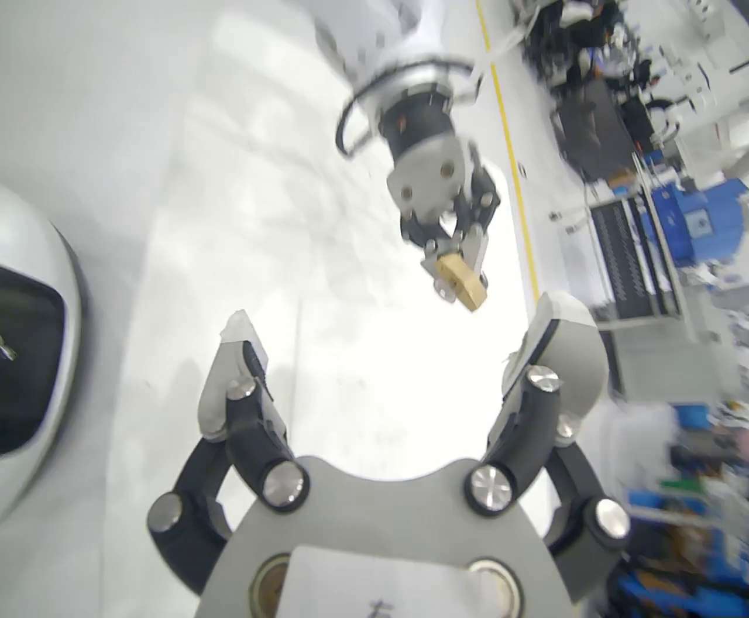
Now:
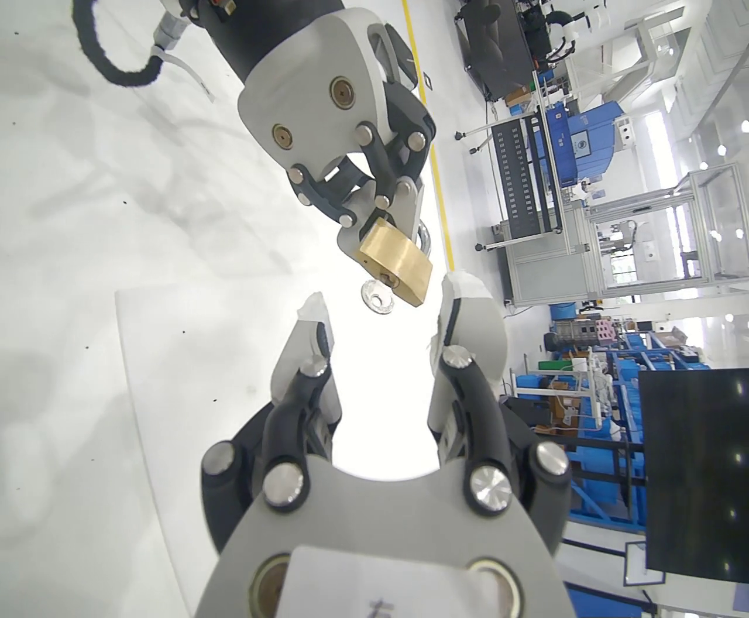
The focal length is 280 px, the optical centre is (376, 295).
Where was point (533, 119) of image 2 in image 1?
[638, 199]
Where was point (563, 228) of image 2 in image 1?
[683, 313]
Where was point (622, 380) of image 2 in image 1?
out of view
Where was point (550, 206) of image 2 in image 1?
[664, 288]
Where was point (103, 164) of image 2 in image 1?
[300, 227]
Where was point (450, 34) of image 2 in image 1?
[546, 128]
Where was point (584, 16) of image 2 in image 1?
[687, 100]
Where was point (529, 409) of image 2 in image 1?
[643, 533]
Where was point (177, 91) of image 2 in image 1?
[341, 189]
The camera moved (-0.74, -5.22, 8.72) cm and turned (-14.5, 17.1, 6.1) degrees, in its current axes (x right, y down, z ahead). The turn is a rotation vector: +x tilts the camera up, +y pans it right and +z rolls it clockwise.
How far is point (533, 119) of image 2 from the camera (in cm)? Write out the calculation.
Same point in image 1: (638, 199)
Lens distortion: too large to triangulate
Estimated depth ≈ 227.7 cm
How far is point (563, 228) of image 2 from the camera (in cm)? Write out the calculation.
Same point in image 1: (683, 313)
Lens distortion: too large to triangulate
Estimated depth ≈ 228.1 cm
